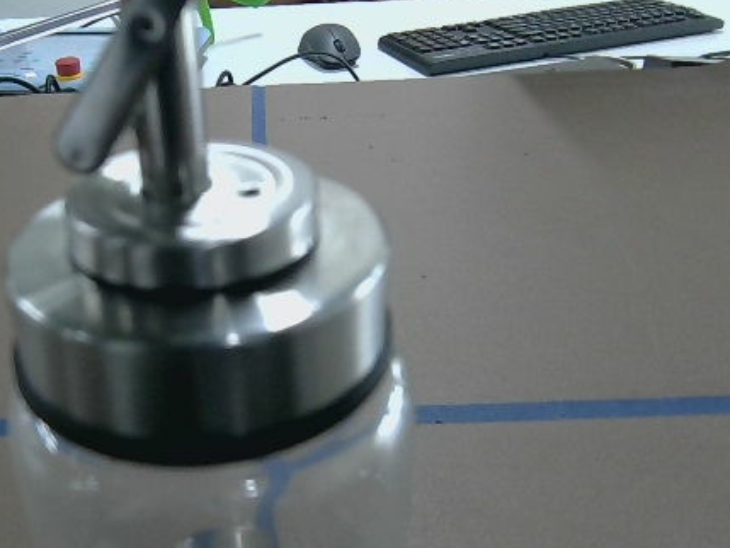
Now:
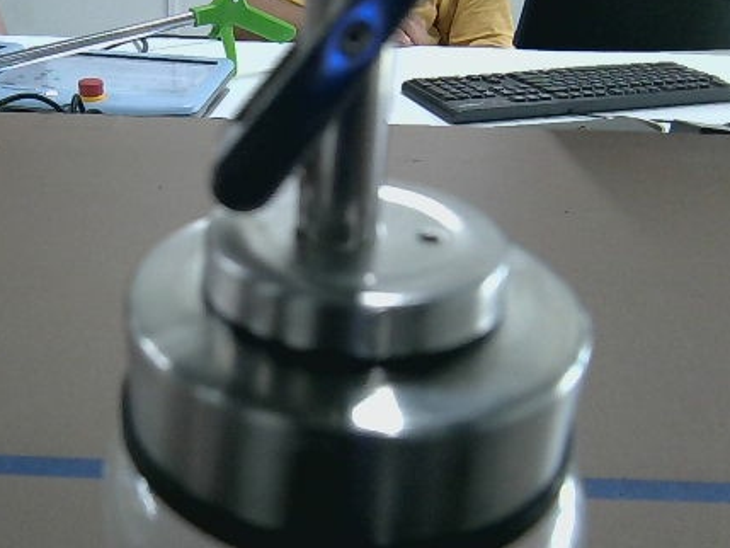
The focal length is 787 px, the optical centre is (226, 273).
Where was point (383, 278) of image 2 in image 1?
moved
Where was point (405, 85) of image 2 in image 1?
[381, 41]
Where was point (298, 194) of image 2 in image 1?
moved
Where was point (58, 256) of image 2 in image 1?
hidden
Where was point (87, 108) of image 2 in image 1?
[62, 87]
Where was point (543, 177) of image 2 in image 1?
[505, 122]
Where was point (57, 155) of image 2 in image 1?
[31, 136]
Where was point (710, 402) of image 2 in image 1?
[653, 325]
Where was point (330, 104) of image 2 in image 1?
moved
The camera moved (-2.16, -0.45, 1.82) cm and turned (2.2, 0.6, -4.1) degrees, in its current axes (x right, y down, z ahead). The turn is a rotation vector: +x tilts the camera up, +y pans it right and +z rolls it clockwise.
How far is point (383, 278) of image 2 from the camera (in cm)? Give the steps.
Match in image 1: it moved, so can't triangulate
Estimated depth ≈ 14.1 cm
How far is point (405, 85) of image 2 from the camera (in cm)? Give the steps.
Match in image 1: (381, 41)
Lens distortion: small
Without the rotation = (381, 41) rotated by (-2.2, -0.6, 4.1) degrees = (386, 85)
Shift in x = 386 − 405 = -19 px
Pixels from centre = 386 − 226 = 160 px
Depth = (focal length × move right − pixels from centre × move ahead) / shift = (787 × (-2.16) − 160 × 1.82) / (-19) = (-1699.92 − 291.2) / (-19) = -1991.12 / (-19) = 104.8 cm
